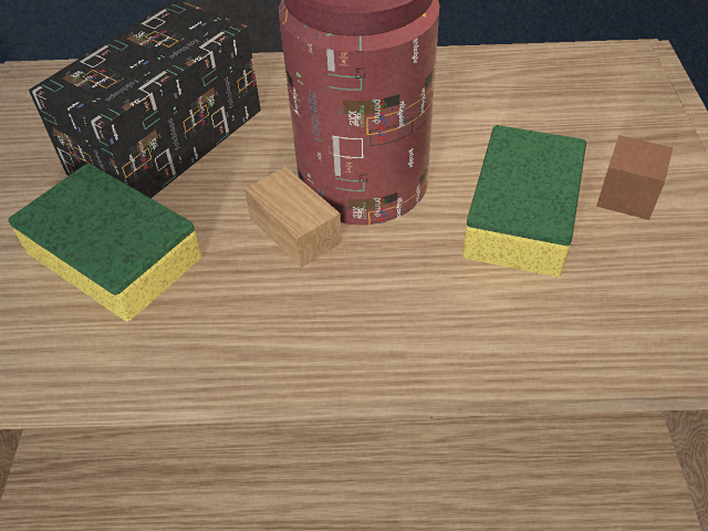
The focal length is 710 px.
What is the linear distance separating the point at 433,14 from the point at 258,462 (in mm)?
349

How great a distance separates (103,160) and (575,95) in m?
0.330

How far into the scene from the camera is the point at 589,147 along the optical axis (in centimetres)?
48.0

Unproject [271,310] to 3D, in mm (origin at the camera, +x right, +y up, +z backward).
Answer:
(-46, -25, -398)

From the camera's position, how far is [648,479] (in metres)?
0.522

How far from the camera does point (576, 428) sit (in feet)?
1.807

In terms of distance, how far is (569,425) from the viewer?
553 mm

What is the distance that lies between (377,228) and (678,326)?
6.99 inches

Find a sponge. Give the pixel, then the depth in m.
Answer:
[107, 240], 0.395 m

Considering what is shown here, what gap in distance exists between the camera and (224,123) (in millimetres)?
487

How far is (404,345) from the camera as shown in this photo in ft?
1.246

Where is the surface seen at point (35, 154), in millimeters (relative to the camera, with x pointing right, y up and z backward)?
(-220, 77, -493)

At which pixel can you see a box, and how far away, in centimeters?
(152, 97), 42.2 centimeters

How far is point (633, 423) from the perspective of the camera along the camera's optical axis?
552mm

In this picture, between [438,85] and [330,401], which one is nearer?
[330,401]

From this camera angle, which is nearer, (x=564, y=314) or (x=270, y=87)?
(x=564, y=314)

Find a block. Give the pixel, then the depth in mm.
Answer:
[293, 216], 410 mm

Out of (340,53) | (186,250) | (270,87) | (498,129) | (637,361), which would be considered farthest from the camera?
(270,87)

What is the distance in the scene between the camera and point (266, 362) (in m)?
0.376

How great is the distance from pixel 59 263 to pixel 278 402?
0.496ft
